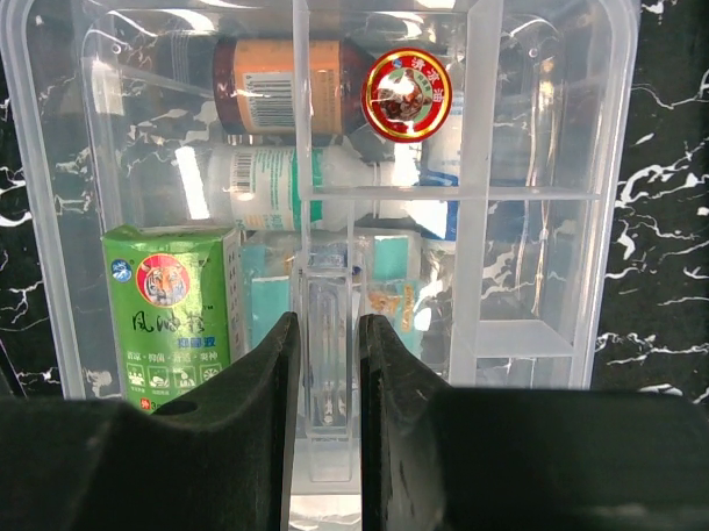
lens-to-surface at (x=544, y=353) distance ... 5.1 inches
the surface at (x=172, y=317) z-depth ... 5.0 inches
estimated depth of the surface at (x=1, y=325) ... 11.3 inches
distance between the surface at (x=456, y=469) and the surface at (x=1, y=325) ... 13.4 inches
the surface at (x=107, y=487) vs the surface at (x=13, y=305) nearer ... the surface at (x=107, y=487)
